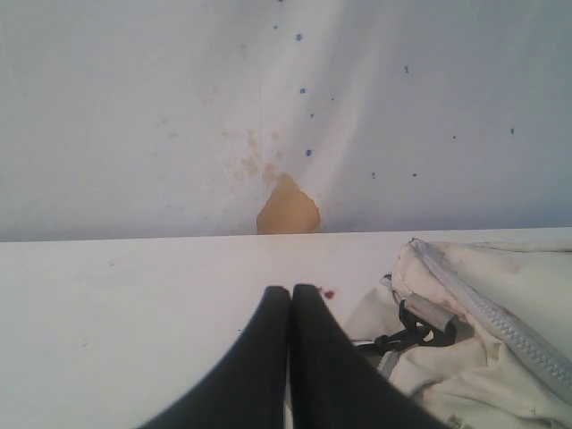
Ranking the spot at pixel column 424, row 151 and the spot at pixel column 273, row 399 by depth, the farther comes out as the spot at pixel column 424, row 151.
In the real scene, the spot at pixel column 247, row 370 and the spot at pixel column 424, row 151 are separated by 71.6 cm, point to point.
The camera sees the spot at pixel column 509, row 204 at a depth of 78.2 cm.
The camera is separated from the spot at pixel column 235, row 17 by 65.6 cm.
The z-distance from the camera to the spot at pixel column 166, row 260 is 66.2 cm.
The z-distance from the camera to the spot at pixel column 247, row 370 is 7.5 cm.
